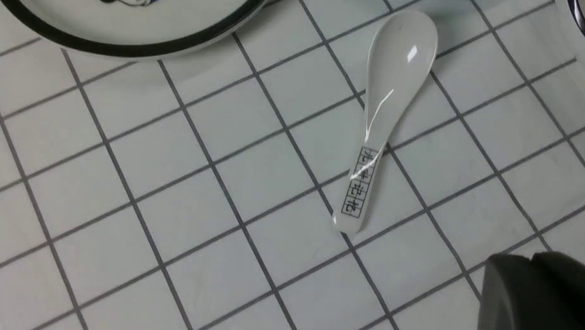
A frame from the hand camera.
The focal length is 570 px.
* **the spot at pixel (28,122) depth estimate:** 33.0 centimeters
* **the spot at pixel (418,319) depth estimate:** 30.1 centimeters
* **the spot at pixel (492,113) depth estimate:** 33.5 centimeters
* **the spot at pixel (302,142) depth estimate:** 32.9 centimeters
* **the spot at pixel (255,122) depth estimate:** 33.2 centimeters
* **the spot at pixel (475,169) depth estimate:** 32.5 centimeters
